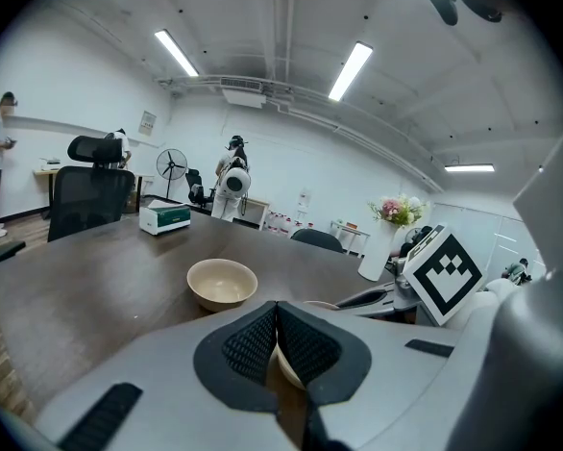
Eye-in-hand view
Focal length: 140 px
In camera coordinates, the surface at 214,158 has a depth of 3.1 m.
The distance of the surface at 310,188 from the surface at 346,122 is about 1.8 m.
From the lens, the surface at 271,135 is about 3.1 m away.
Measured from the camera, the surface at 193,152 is 3.0 m away.
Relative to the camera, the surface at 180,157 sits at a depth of 2.9 m.
